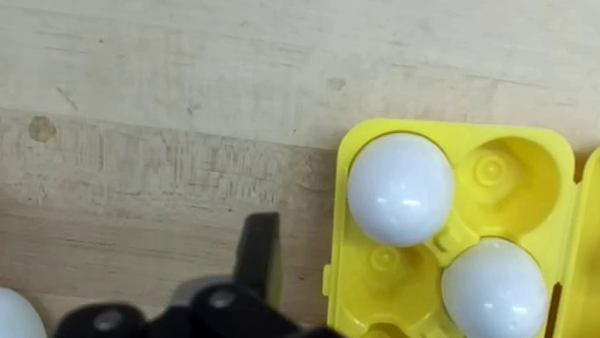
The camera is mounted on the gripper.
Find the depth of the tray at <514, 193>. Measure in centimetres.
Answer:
29.7 centimeters
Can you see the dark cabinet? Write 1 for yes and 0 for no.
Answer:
0
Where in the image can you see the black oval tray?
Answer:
no black oval tray visible
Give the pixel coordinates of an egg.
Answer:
<401, 189>
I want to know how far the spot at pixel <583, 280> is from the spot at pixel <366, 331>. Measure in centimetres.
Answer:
10.9 centimeters
